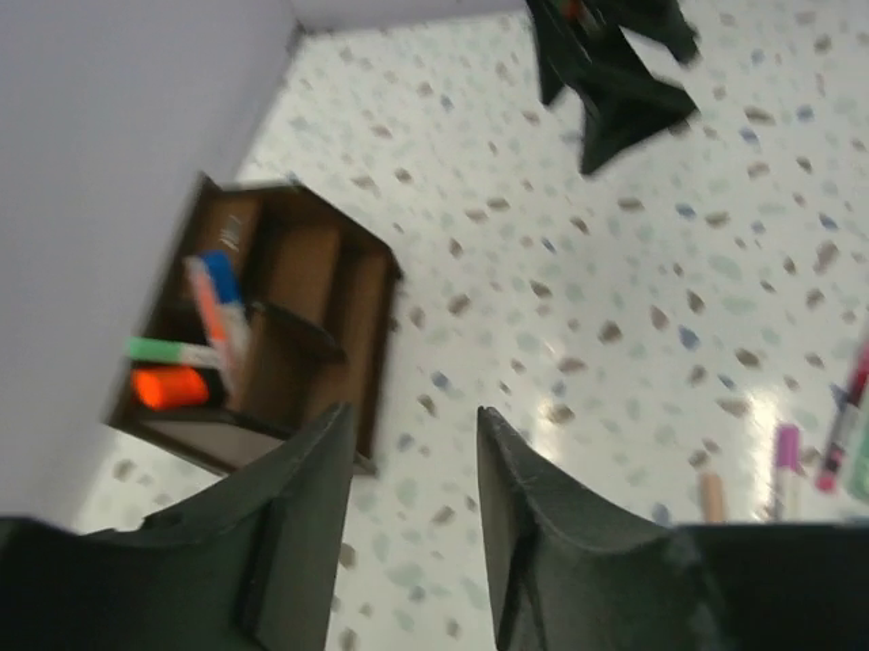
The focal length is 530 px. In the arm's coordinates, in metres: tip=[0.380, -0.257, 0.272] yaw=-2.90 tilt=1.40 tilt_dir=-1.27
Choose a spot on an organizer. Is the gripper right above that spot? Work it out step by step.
Organizer: pixel (318, 278)
Spot straight below the gripper: (536, 552)
Error right in the picture ~ -0.133 m
Error up in the picture ~ 0.183 m
Picture right, in the arm's axes = (cos(yaw), sin(yaw)) = (cos(-2.90), sin(-2.90)) = (-0.971, -0.239)
Picture up, in the arm's axes = (-sin(yaw), cos(yaw)) = (0.239, -0.971)
Move = error right * picture right + error up * picture up = -0.133 * (-0.971, -0.239) + 0.183 * (0.239, -0.971) = (0.173, -0.146) m
New position = tip + move = (0.380, -0.257) + (0.173, -0.146) = (0.553, -0.403) m
Distance to move = sqrt(0.173**2 + (-0.146)**2) = 0.226 m
Lined up (within 0.02 m)? 0.226 >= 0.02, so no
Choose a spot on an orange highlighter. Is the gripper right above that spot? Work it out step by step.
Orange highlighter: pixel (200, 281)
Spot straight below the gripper: (536, 552)
Error right in the picture ~ -0.160 m
Error up in the picture ~ 0.129 m
Picture right, in the arm's axes = (cos(yaw), sin(yaw)) = (cos(-2.90), sin(-2.90)) = (-0.971, -0.239)
Picture up, in the arm's axes = (-sin(yaw), cos(yaw)) = (0.239, -0.971)
Move = error right * picture right + error up * picture up = -0.160 * (-0.971, -0.239) + 0.129 * (0.239, -0.971) = (0.186, -0.087) m
New position = tip + move = (0.380, -0.257) + (0.186, -0.087) = (0.566, -0.344) m
Distance to move = sqrt(0.186**2 + (-0.087)**2) = 0.205 m
Lined up (within 0.02 m)? 0.205 >= 0.02, so no
